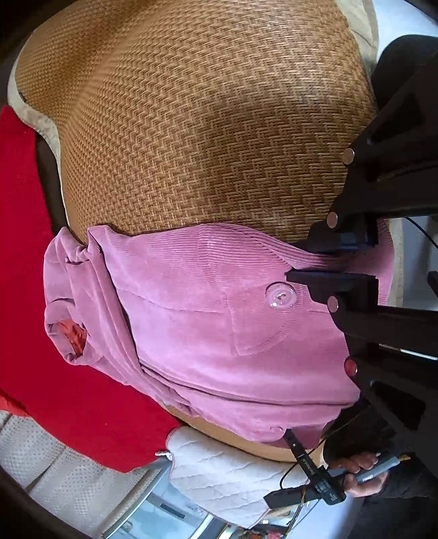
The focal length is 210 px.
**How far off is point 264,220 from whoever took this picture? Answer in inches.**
5.2 inches or so.

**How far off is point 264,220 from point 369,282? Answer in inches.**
Close to 3.2 inches.

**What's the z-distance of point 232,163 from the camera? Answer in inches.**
Around 4.8 inches.

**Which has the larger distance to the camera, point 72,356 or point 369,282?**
Point 72,356, it's more distant.

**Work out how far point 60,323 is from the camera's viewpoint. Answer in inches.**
Estimated at 12.3 inches.

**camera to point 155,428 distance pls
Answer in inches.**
It's roughly 21.4 inches from the lens.

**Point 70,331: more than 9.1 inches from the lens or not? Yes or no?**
yes

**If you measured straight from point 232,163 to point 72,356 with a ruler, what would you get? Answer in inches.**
Somewhere around 19.6 inches.

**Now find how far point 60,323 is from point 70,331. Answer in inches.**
Roughly 1.1 inches.

